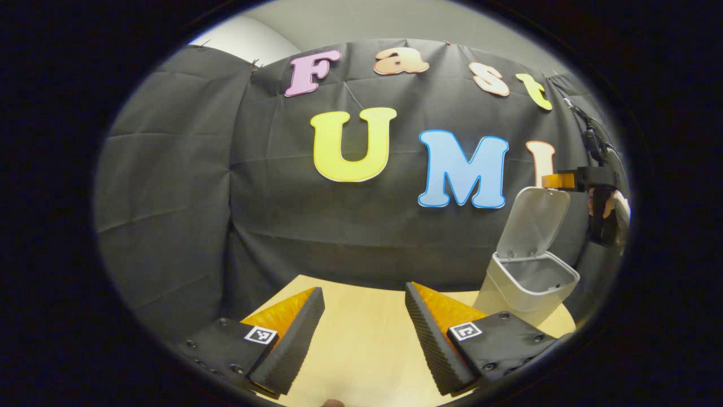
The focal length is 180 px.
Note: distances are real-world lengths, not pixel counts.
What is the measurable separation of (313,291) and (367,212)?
0.618 meters

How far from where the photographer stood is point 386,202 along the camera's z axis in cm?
72.5

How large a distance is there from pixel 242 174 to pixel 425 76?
1.128 meters

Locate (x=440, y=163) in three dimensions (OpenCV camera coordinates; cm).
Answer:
(32.5, -20.4, 66.2)

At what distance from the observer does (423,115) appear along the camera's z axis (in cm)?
65.1

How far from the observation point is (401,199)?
0.712 metres

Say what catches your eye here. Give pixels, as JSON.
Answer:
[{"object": "upright lid", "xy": [536, 220]}, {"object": "bin", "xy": [534, 280]}, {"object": "table", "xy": [361, 350]}]

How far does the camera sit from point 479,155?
24.32 inches

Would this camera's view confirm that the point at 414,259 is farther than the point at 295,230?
No

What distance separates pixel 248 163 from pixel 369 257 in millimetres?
837

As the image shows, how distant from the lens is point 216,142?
0.688 meters

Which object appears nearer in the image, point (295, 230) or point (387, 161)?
point (387, 161)

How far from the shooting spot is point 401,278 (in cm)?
74.1

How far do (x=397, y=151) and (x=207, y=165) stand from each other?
0.940 metres

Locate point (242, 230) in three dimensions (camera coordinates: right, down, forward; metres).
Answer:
(-0.688, 0.154, 0.892)

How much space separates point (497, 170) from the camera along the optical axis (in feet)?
1.980

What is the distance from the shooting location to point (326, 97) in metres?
0.727
